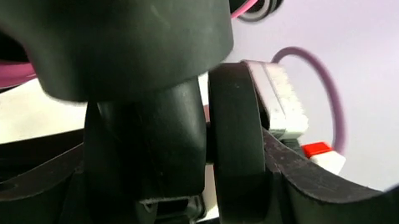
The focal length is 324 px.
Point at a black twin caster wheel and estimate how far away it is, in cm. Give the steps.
Position in the image: (237, 147)
Edges: (84, 163), (262, 141)
Span in pixels = sqrt((262 - 84)^2 + (163 - 141)^2) = 179 px
Actual span ≈ 5.0 cm
Depth = focal length * actual span / span in pixels = 324 * 5.0 / 179 = 9.1 cm
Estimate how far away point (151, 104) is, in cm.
7.7
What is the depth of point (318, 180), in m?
0.074
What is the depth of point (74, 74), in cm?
7.2
